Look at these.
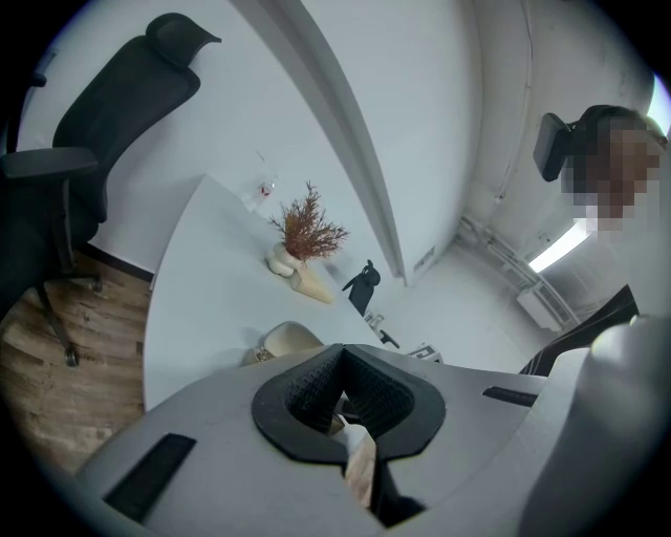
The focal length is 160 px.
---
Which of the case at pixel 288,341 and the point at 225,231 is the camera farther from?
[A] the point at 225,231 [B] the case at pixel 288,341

[A]

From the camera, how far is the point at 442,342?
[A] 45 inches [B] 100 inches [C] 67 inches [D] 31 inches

[B]

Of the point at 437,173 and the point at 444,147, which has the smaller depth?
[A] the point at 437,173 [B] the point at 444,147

[B]

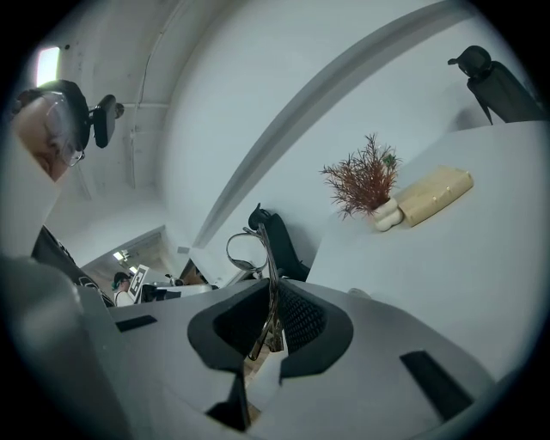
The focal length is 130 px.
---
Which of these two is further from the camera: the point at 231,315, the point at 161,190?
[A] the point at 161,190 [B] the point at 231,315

[A]

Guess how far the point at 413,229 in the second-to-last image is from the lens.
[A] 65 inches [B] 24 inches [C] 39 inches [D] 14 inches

[A]

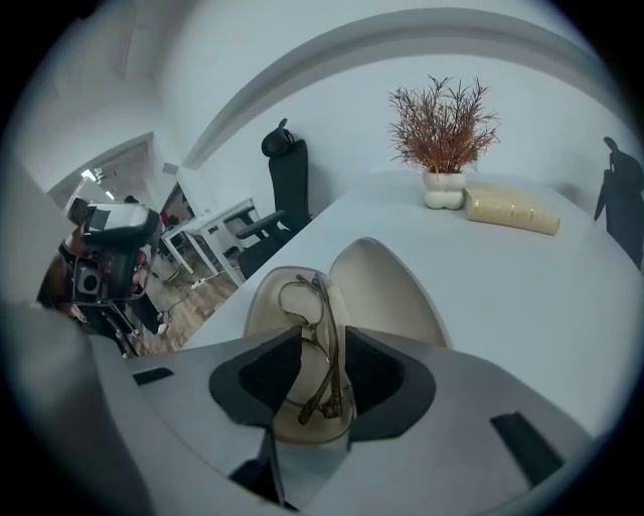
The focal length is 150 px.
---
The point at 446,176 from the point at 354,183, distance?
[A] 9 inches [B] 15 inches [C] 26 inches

[C]

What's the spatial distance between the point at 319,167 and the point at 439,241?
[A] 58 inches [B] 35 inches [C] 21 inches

[B]

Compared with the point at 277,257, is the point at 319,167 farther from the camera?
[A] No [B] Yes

[B]

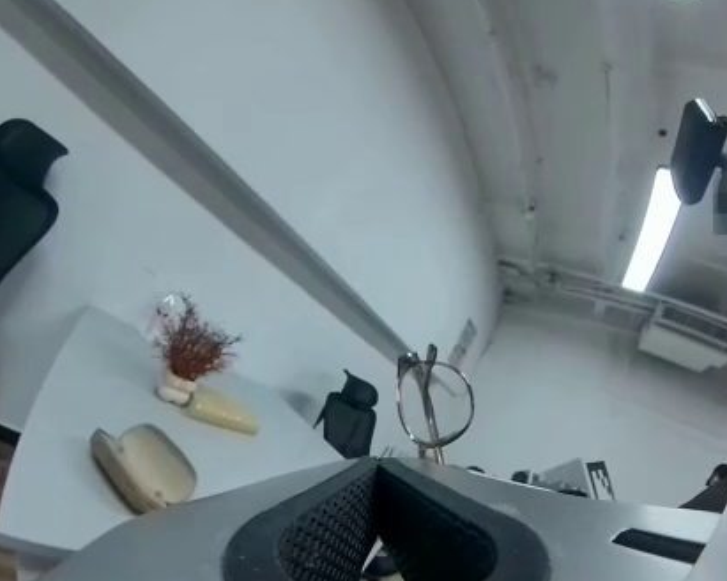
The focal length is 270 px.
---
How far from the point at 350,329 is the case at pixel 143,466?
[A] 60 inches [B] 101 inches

[A]

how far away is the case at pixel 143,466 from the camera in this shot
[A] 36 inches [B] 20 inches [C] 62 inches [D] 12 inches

[D]

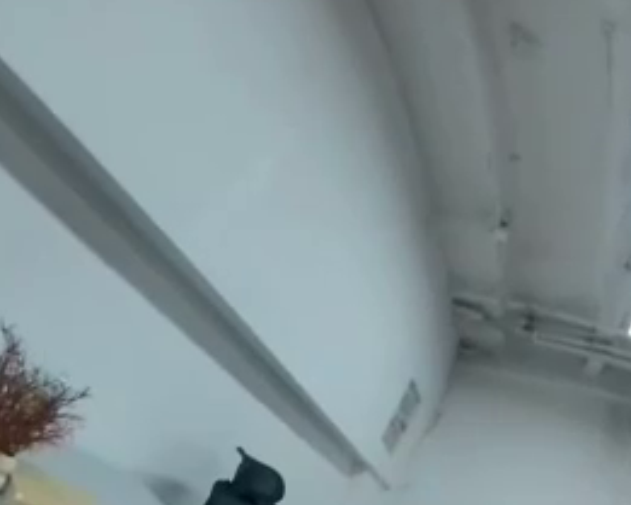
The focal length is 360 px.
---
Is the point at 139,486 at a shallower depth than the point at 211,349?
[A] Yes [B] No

[A]

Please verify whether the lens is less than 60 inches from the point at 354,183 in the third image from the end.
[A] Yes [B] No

[A]

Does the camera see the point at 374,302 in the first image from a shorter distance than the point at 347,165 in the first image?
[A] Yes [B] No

[B]

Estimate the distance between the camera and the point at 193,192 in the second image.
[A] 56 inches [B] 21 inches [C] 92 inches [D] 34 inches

[A]

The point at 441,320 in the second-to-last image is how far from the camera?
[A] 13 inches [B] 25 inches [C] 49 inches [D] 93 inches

[D]

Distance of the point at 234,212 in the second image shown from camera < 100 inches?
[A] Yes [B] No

[A]

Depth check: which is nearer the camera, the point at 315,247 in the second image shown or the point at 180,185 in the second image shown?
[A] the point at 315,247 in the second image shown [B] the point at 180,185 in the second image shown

[A]

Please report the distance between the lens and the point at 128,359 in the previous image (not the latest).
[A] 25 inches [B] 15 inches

[A]

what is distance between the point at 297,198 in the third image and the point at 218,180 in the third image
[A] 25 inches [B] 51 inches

[B]

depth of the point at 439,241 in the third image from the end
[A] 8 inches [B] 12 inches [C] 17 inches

[A]

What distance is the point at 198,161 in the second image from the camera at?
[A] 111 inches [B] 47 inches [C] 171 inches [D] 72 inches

[B]

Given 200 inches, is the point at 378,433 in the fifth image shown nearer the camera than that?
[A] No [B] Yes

[B]

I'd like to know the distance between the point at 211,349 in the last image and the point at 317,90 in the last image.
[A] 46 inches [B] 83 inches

[A]

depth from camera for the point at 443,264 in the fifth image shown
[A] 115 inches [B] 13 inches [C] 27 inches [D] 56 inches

[A]

